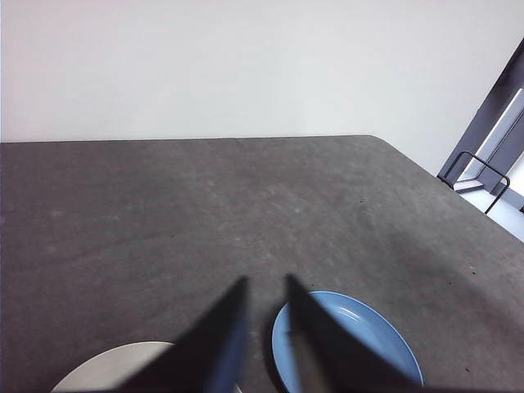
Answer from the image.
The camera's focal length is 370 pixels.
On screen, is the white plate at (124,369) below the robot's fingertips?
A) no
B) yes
B
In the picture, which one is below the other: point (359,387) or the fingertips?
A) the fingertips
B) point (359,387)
B
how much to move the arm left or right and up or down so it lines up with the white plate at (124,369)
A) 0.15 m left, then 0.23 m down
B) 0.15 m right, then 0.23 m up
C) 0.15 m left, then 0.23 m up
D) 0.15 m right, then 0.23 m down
A
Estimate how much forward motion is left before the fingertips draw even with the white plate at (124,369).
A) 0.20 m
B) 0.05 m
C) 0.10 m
A
